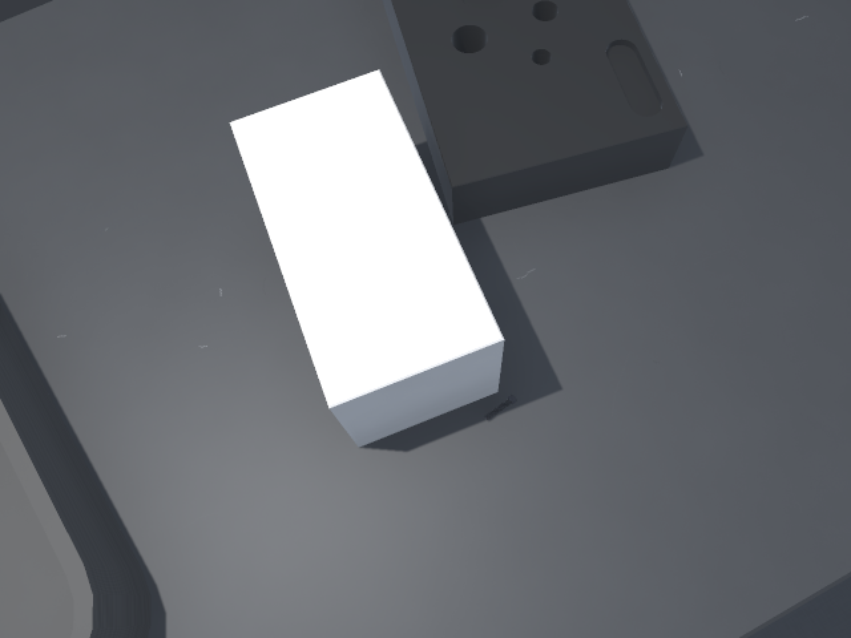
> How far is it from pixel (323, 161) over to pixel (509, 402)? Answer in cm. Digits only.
14.4
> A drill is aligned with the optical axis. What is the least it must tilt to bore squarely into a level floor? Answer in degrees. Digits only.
22
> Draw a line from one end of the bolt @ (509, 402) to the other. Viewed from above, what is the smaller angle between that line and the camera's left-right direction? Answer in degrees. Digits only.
35
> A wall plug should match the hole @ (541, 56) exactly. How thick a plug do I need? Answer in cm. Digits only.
1.1
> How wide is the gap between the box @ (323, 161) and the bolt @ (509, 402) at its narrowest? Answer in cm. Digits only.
0.5
